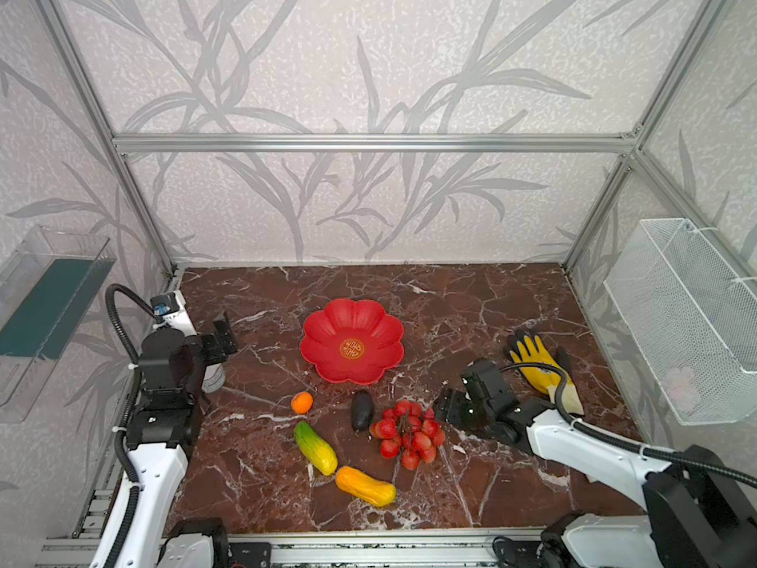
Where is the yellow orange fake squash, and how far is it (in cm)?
(379, 492), 80.0 cm
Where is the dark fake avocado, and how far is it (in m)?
(362, 402), 0.926 m
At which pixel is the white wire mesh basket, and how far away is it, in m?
(716, 345), 0.642 m
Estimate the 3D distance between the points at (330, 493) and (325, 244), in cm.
67.5
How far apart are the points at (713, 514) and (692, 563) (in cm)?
6.4
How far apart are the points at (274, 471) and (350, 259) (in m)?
0.645
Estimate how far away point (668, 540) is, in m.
0.444
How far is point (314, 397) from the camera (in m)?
0.969
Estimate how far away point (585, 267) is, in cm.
122.3
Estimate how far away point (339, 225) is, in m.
1.175
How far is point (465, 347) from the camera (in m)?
1.064
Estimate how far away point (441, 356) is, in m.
1.047
